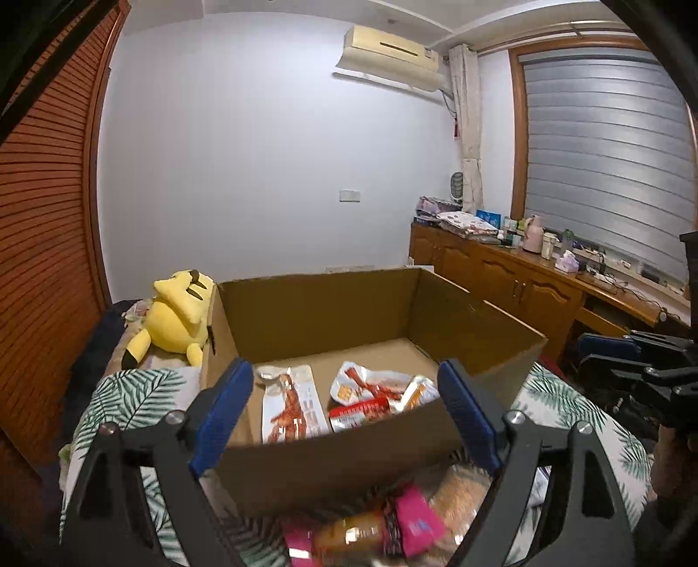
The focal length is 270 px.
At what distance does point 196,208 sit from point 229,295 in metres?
1.676

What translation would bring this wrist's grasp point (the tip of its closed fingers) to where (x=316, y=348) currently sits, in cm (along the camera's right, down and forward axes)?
(-4.4, 5.0, 25.6)

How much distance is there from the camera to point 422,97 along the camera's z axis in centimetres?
185.5

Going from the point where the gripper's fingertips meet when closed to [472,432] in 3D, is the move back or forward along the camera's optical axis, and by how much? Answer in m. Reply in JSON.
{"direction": "back", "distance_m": 0.057}

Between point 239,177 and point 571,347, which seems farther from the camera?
point 239,177

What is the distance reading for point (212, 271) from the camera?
1809mm

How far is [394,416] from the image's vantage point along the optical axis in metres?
0.139

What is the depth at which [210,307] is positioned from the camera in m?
0.244

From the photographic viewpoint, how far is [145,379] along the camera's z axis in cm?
28.1

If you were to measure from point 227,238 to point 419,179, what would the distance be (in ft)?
5.390

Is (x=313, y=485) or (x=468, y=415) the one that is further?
(x=313, y=485)

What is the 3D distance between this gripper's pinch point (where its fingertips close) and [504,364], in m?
0.139

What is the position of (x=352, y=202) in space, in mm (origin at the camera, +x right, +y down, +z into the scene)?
(50, -684, 2020)

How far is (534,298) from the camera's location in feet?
3.962

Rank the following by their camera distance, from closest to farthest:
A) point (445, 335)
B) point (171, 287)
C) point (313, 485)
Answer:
point (313, 485) → point (445, 335) → point (171, 287)

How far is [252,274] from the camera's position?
1.945m

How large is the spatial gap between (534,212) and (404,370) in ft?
6.174

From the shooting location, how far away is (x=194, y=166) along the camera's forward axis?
1488 mm

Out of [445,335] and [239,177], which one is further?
[239,177]

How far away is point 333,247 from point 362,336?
174.9 cm

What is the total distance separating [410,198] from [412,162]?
321mm

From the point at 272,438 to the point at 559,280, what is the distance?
56.59 inches

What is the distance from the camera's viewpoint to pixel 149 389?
268mm

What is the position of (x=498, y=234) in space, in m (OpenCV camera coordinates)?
(1.064, -0.390, 1.632)

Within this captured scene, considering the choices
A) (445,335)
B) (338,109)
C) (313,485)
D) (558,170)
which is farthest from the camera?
(338,109)

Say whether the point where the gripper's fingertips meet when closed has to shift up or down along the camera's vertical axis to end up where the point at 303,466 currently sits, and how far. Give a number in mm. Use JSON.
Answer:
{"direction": "down", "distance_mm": 69}

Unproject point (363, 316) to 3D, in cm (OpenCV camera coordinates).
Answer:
(2.6, 3.9, 40.1)
